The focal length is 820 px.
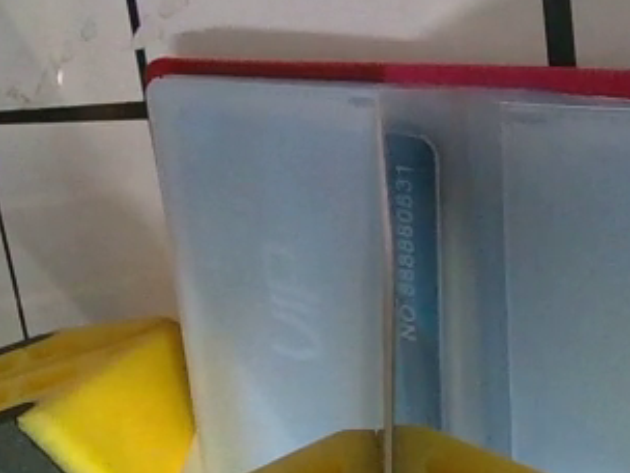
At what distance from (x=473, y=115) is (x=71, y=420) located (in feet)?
0.31

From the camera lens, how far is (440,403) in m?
0.12

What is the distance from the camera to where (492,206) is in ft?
0.33

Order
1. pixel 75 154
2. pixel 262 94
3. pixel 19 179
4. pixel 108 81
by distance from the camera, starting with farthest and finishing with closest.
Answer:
pixel 19 179, pixel 75 154, pixel 108 81, pixel 262 94

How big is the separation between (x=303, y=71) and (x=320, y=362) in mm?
47

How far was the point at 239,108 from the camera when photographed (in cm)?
13.0

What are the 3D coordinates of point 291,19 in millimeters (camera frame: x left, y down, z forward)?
(4, -36, 134)

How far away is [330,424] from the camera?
136mm

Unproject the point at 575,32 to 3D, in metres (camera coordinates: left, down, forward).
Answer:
(-0.032, -0.025, 0.096)

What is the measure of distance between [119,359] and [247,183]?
0.172ft

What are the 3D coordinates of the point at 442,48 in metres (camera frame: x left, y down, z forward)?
(-0.018, -0.026, 0.112)

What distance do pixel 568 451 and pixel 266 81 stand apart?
0.07 metres

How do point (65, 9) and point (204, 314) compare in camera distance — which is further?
point (65, 9)

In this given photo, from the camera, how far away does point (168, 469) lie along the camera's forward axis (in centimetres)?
16.5

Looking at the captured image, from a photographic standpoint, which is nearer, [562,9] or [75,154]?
[562,9]

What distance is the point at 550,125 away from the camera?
92 mm

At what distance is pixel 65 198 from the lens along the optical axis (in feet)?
0.71

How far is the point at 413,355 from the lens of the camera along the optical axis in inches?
4.59

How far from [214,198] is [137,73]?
0.05 meters

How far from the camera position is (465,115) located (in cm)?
10.0

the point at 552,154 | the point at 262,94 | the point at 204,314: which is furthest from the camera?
the point at 204,314

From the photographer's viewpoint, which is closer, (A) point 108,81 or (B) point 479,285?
(B) point 479,285

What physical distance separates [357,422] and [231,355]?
3.1 cm
